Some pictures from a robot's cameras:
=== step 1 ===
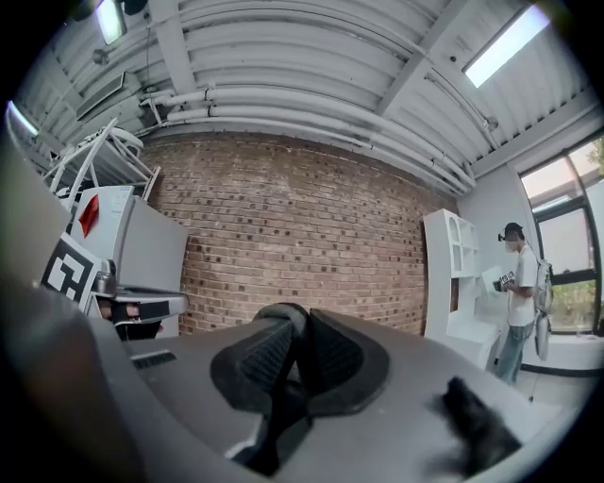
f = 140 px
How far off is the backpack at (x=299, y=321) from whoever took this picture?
9.8 cm
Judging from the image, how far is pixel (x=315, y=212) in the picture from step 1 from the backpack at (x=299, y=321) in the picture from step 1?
105.2 cm
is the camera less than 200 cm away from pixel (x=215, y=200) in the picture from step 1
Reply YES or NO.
YES
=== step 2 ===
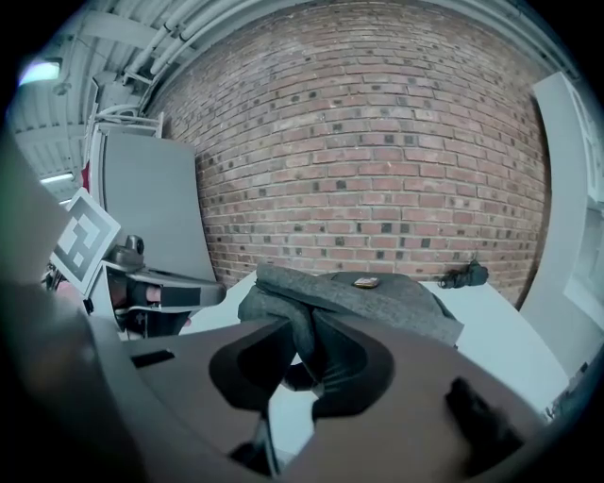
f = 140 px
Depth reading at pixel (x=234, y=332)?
6.8 cm
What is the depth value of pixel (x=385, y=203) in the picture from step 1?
127.1 cm
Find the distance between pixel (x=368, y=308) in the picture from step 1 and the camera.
103.9 cm
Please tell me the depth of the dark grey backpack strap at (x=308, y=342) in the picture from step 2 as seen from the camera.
9.7 cm
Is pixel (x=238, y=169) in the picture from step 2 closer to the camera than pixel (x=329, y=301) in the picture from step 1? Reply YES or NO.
YES
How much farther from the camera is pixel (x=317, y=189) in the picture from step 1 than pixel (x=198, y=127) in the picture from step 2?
49.8 cm
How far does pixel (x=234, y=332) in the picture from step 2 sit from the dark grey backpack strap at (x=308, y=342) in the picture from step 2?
5.8 cm
